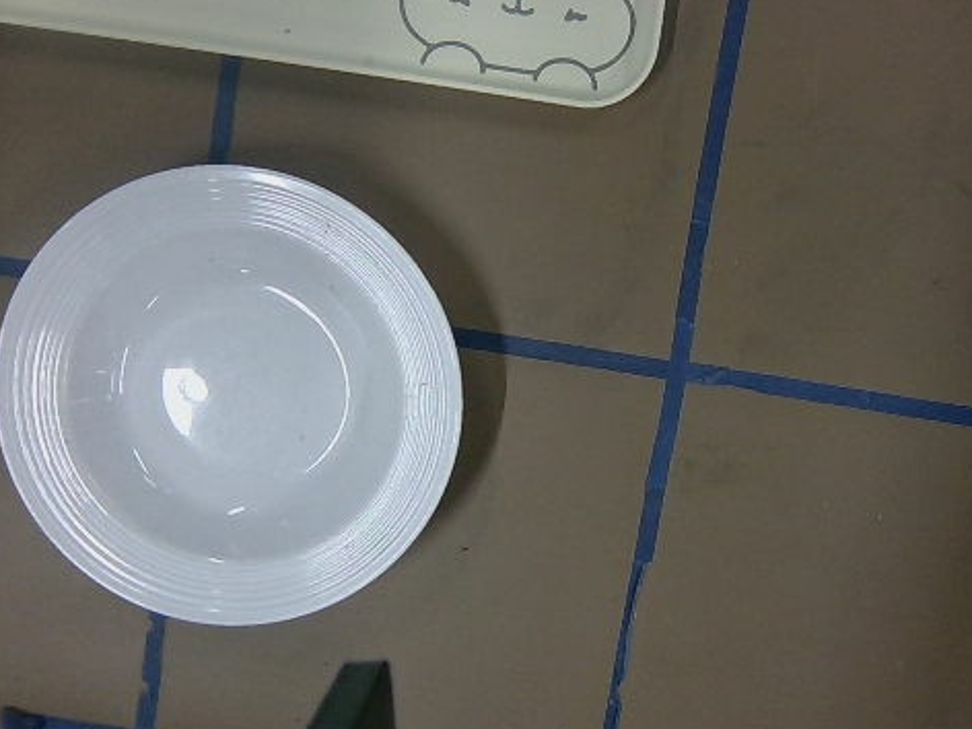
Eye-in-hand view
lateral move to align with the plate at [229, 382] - 0.203 m left
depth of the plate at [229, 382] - 0.482 m
